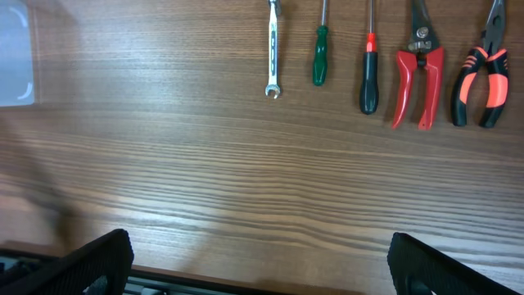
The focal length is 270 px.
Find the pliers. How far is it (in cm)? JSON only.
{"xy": [424, 56], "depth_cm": 31.9}
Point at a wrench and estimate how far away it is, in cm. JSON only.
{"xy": [273, 39], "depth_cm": 34.1}
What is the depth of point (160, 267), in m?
0.45
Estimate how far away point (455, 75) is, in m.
0.33
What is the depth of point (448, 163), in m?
0.34
